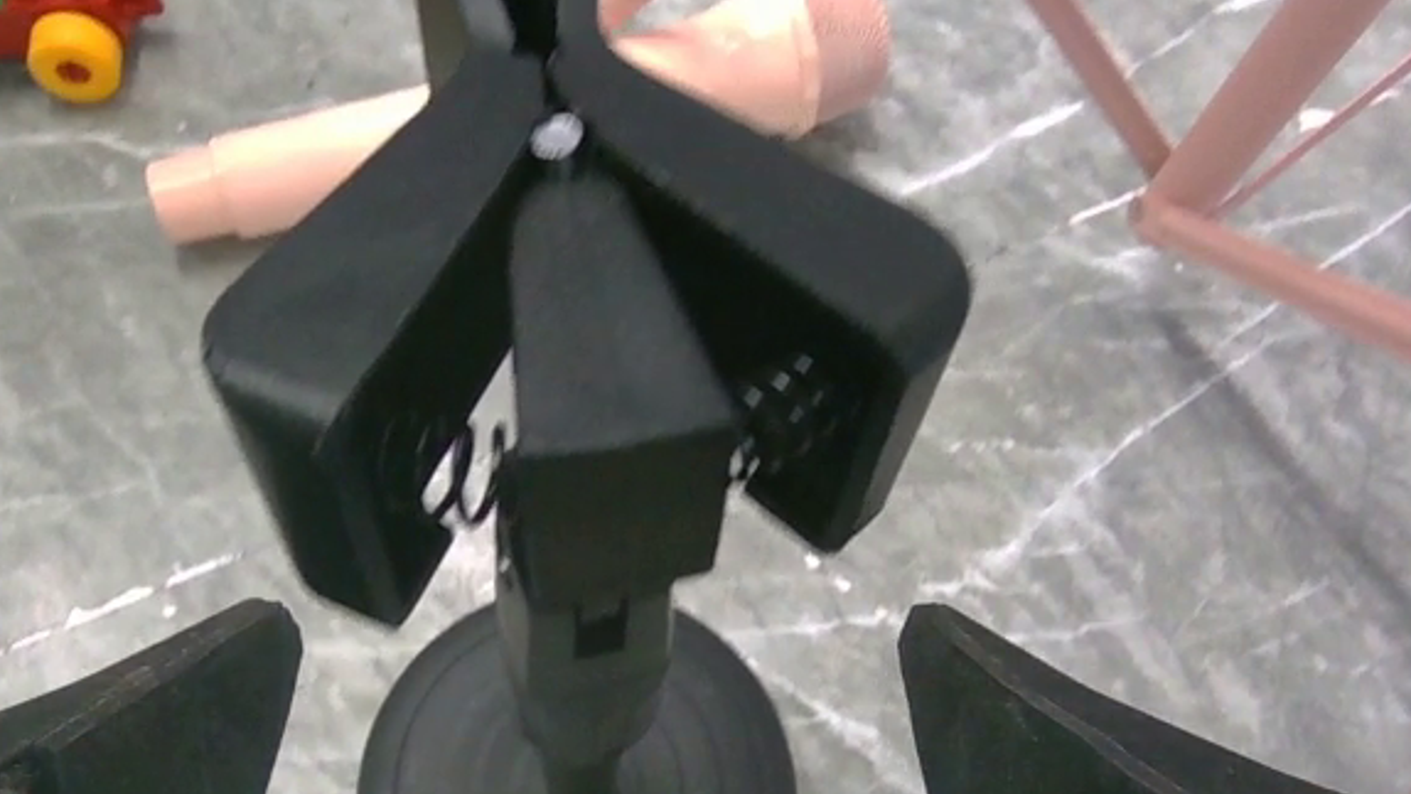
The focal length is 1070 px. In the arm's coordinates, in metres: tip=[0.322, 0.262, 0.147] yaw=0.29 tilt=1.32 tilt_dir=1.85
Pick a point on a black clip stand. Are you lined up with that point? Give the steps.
Black clip stand: pixel (716, 303)
Going straight down, the gripper lands at: (590, 630)
Gap right in the picture ~ 0.008 m
Gap up in the picture ~ -0.001 m
Picture right, in the arm's axes = (cos(yaw), sin(yaw)) = (cos(0.29), sin(0.29)) = (0.958, 0.286)
Picture up, in the arm's axes = (-sin(yaw), cos(yaw)) = (-0.286, 0.958)
Move = gap right * picture right + gap up * picture up = 0.008 * (0.958, 0.286) + (-0.001) * (-0.286, 0.958) = (0.008, 0.001) m
Goal = tip + move = (0.322, 0.262) + (0.008, 0.001) = (0.330, 0.263) m
Distance to move = sqrt(0.008**2 + 0.001**2) = 0.008 m
Lined up (within 0.02 m)? 0.008 < 0.02, so yes
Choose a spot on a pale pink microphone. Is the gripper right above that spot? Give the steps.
Pale pink microphone: pixel (775, 57)
Going straight down, the gripper lands at: (590, 630)
Gap right in the picture ~ 0.053 m
Gap up in the picture ~ 0.217 m
Picture right, in the arm's axes = (cos(yaw), sin(yaw)) = (cos(0.29), sin(0.29)) = (0.958, 0.286)
Picture up, in the arm's axes = (-sin(yaw), cos(yaw)) = (-0.286, 0.958)
Move = gap right * picture right + gap up * picture up = 0.053 * (0.958, 0.286) + 0.217 * (-0.286, 0.958) = (-0.011, 0.223) m
Goal = tip + move = (0.322, 0.262) + (-0.011, 0.223) = (0.311, 0.485) m
Distance to move = sqrt((-0.011)**2 + 0.223**2) = 0.223 m
Lined up (within 0.02 m)? 0.223 >= 0.02, so no
